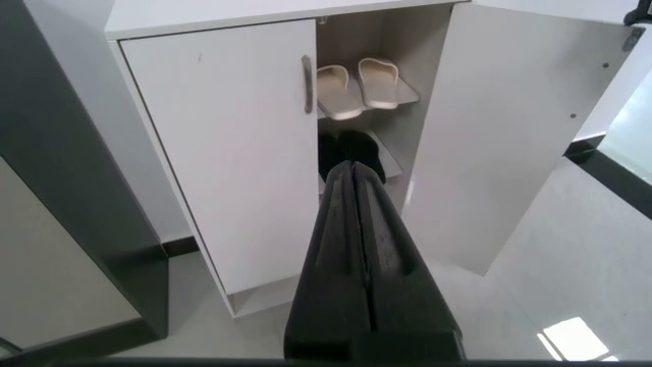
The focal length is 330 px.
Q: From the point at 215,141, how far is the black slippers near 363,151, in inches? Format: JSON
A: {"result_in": 16.7}
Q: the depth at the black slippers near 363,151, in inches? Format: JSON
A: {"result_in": 33.2}
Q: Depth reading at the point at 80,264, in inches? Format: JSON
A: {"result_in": 23.8}
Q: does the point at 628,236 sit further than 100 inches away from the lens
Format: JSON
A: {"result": false}
